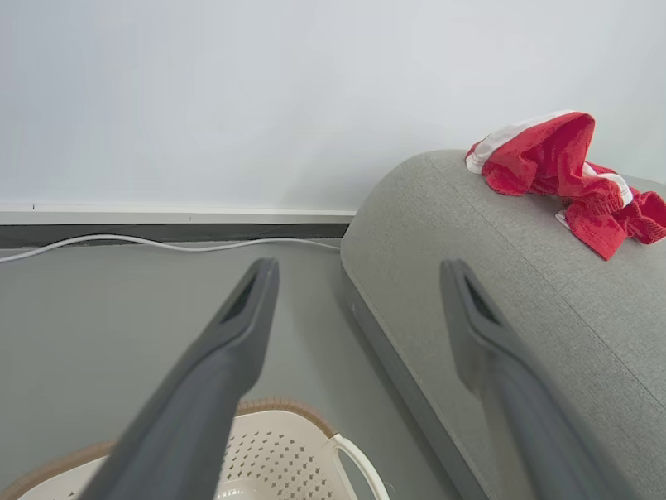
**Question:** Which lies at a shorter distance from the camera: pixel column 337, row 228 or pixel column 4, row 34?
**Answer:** Looks like pixel column 4, row 34.

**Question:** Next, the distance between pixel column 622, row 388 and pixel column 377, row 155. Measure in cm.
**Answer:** ~47.0 cm

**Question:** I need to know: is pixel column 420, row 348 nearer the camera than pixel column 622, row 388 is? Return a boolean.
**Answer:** false

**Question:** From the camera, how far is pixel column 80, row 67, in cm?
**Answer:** Approximately 39.7 cm.

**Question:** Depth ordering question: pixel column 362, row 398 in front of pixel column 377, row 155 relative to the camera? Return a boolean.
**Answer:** true

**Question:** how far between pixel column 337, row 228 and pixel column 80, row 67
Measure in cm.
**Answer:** Somewhere around 45.1 cm.

